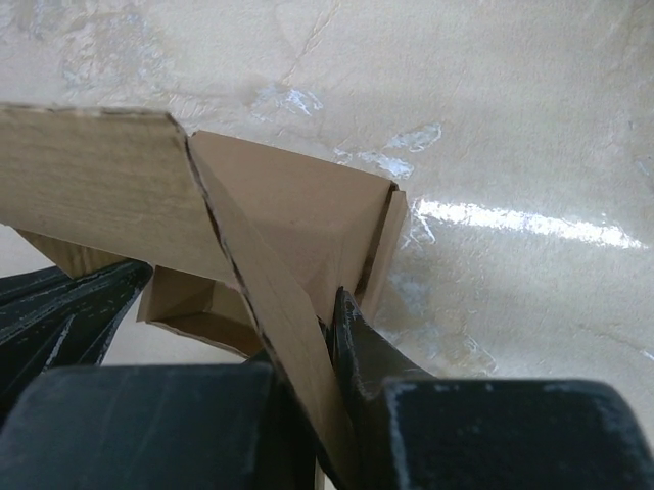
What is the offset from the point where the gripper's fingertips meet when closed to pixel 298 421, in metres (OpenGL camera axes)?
(-0.003, -0.003, 0.099)

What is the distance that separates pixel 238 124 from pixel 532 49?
0.587ft

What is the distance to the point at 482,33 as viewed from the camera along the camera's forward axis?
22.5 cm

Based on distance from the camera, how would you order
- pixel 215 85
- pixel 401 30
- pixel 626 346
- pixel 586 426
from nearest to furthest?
pixel 586 426
pixel 626 346
pixel 401 30
pixel 215 85

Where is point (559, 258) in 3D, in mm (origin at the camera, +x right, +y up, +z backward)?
(122, -4, -217)

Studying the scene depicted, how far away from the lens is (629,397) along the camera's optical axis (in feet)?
0.686

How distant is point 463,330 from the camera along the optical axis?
0.749 feet

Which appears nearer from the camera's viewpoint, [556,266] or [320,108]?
[556,266]

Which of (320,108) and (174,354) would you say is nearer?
(320,108)

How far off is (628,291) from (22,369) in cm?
27.7

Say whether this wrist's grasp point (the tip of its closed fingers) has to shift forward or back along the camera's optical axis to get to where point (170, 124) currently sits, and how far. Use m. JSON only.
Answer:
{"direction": "back", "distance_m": 0.097}

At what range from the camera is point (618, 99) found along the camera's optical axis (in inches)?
8.26

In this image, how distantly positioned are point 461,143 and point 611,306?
0.391 ft

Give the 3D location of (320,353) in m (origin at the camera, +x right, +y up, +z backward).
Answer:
(-0.003, -0.022, -0.088)

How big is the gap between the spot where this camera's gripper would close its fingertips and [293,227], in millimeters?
31

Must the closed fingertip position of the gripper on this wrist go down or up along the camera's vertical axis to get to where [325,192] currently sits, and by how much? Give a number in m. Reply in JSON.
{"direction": "up", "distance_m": 0.043}

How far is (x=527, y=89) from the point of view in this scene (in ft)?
0.722

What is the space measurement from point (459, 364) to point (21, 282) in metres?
0.212

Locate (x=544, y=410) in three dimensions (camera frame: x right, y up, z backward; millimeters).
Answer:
(17, -13, -32)

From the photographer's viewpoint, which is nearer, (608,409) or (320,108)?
(608,409)

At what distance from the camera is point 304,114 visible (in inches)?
9.84

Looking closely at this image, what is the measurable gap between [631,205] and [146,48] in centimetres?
31.7

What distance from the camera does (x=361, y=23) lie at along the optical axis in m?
0.241

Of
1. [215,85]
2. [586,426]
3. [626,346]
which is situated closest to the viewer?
[586,426]

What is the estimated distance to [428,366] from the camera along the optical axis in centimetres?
23.3

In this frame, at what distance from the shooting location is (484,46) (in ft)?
0.739

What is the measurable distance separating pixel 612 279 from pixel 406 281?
0.109 m
